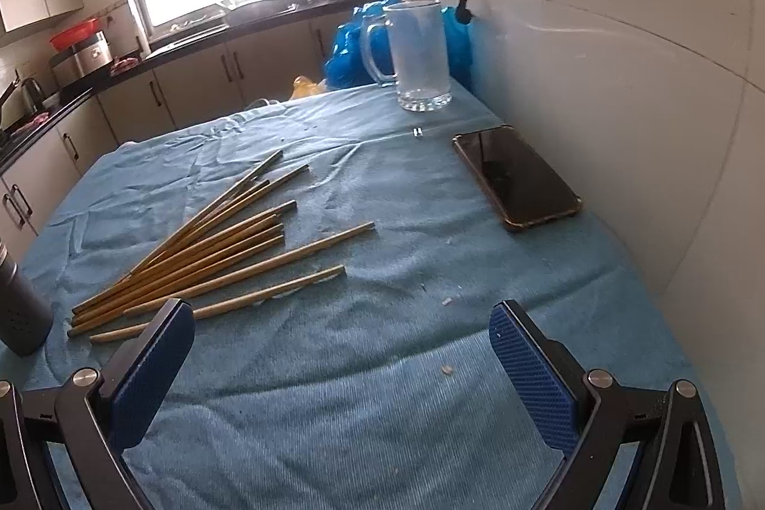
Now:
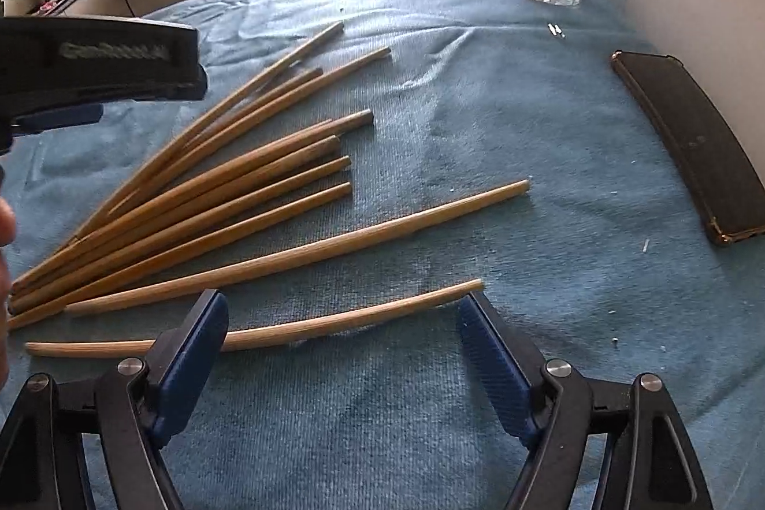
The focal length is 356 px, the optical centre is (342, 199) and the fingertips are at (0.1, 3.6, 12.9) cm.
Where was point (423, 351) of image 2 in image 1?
[317, 299]
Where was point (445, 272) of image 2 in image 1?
[328, 266]
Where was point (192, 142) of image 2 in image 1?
[196, 225]
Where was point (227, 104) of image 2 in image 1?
[215, 204]
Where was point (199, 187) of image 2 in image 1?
[200, 247]
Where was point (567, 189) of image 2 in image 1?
[399, 222]
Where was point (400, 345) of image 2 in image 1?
[306, 297]
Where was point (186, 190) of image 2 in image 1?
[192, 249]
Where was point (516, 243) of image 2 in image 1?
[365, 250]
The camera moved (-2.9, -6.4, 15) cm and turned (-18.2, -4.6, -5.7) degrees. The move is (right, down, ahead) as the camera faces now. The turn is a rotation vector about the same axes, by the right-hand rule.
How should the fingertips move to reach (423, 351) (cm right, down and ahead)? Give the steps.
In image 1: (317, 299)
Lens distortion: small
Corrected for the turn = (317, 299) rotated by (18.2, 4.6, 5.7) degrees = (342, 182)
Parallax in y = 182 - 351 = -169 px
Pixels from centre = 182 - 199 = -17 px
Depth = (focal length * move down - pixels from centre * move ahead) / parallax = (356 * (-6.4) - (-17) * 15) / (-169) = (-2278.4 - (-255)) / (-169) = -2023.4 / (-169) = 12.0 cm
Right of the camera ≈ 3.0 cm
Down from the camera ≈ 5.6 cm
Offset = (right, down, depth) - fingertips = (3.0, 5.6, 12.0) - (0.1, 3.6, 12.9) = (2.9, 2.0, -0.9) cm
Between the fingers? maybe
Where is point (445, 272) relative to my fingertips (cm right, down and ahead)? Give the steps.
In image 1: (328, 266)
Lens distortion: small
Corrected for the turn = (328, 266) rotated by (18.2, 4.6, 5.7) degrees = (356, 152)
Parallax in y = 152 - 272 = -120 px
Pixels from centre = 152 - 199 = -47 px
Depth = (focal length * move down - pixels from centre * move ahead) / parallax = (356 * (-6.4) - (-47) * 15) / (-120) = (-2278.4 - (-705)) / (-120) = -1573.4 / (-120) = 13.1 cm
Right of the camera ≈ 4.0 cm
Down from the camera ≈ 2.8 cm
Offset = (right, down, depth) - fingertips = (4.0, 2.8, 13.1) - (0.1, 3.6, 12.9) = (3.9, -0.8, 0.2) cm
Between the fingers? maybe
